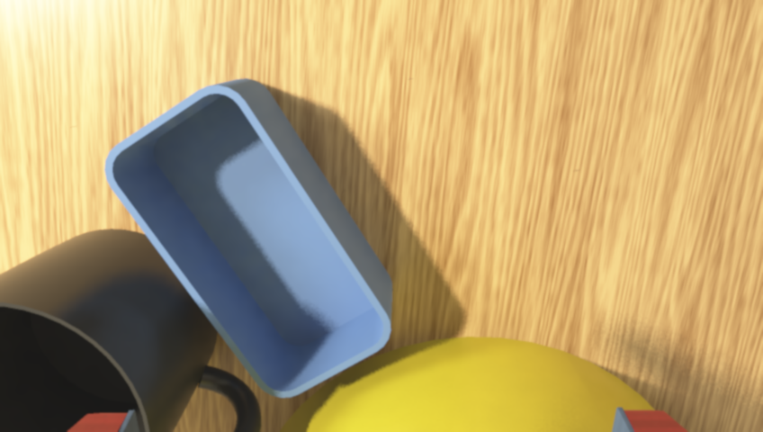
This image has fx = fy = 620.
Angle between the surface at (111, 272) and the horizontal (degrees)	88
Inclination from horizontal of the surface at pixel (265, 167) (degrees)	0
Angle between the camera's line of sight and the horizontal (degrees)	74
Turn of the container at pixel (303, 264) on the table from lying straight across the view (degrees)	58
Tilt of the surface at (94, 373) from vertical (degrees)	90
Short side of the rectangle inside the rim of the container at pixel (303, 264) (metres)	0.054
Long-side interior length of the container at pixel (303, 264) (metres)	0.110
